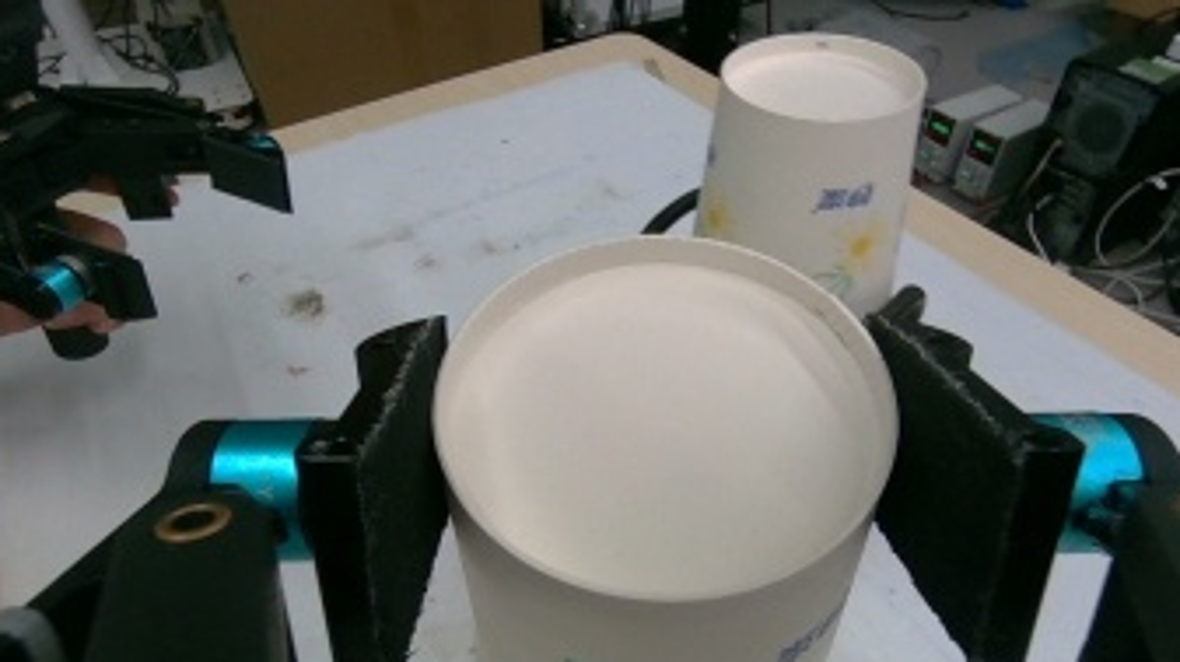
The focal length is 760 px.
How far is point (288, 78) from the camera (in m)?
1.775
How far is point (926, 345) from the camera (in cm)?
9.5
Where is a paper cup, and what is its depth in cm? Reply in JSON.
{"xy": [663, 394], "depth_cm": 9.3}
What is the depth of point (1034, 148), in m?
1.439
